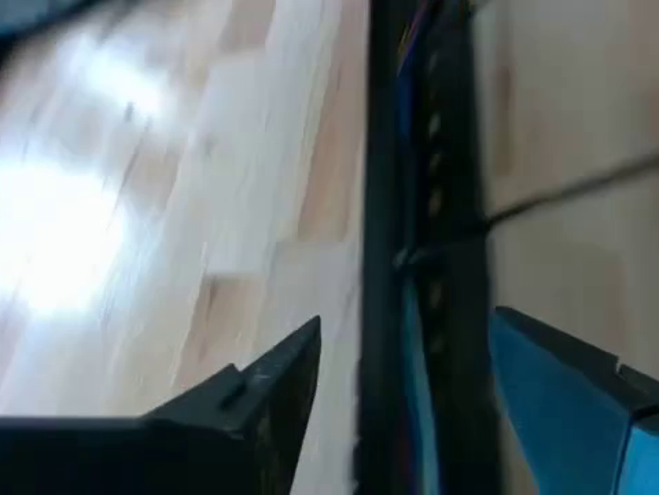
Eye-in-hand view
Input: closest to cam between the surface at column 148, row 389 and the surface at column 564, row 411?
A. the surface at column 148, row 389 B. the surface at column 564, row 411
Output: B
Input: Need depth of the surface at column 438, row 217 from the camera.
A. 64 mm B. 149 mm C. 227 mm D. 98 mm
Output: C
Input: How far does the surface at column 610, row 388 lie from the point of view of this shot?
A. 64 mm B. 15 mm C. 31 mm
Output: A
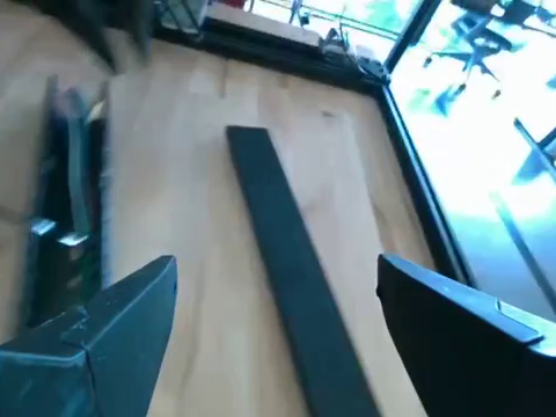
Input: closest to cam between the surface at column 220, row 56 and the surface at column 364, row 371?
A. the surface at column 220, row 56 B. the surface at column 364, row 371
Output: B
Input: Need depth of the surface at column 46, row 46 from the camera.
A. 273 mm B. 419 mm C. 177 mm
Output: B
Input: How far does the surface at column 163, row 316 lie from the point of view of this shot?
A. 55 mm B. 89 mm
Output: B
